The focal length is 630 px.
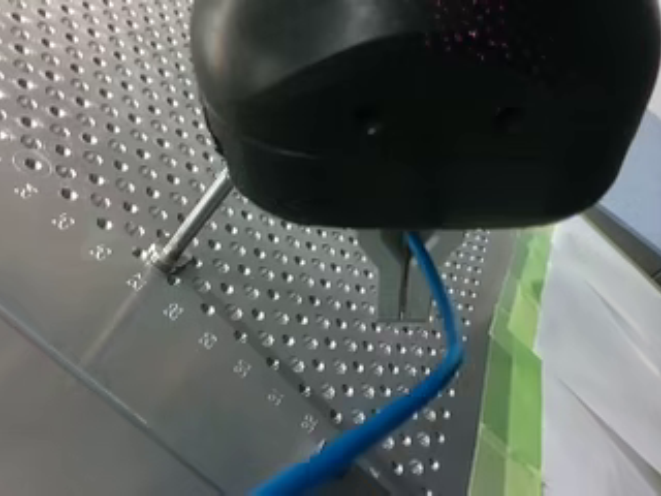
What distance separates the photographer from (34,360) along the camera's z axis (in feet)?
0.746

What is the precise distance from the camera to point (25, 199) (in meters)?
0.273

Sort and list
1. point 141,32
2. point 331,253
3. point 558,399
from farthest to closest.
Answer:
point 558,399
point 141,32
point 331,253

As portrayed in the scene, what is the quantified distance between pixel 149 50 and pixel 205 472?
0.282 m

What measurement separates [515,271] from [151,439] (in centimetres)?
40.0

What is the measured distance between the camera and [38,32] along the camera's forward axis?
354 mm

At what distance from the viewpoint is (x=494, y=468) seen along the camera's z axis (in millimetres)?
350

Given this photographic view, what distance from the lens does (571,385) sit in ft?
1.583

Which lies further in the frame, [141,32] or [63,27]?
[141,32]

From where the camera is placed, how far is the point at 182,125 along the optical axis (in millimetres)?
381

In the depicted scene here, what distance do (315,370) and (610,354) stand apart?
1.324 feet

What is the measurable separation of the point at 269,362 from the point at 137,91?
7.25 inches

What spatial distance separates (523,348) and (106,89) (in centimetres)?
33.6

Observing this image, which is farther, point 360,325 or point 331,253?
point 331,253

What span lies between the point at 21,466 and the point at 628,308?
694 mm

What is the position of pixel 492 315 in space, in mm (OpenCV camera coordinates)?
(123, 51, 471)

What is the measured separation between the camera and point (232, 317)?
30.3cm

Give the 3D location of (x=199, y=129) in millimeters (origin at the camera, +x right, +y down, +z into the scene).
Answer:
(-80, -72, 389)

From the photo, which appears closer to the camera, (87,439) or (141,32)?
(87,439)

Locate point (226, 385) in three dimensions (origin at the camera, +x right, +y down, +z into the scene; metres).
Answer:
(-0.045, 0.059, 0.272)

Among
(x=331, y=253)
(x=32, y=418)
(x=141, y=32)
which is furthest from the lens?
(x=141, y=32)

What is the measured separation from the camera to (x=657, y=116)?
1260 mm

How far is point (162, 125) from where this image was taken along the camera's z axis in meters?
0.369
